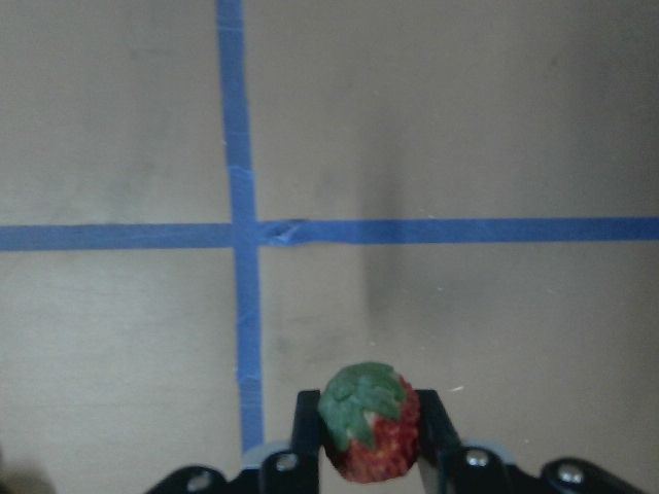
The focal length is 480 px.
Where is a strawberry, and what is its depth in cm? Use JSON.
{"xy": [369, 406], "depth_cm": 12.9}
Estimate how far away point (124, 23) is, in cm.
17.5
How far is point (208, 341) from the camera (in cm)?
20.0
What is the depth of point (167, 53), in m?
0.18
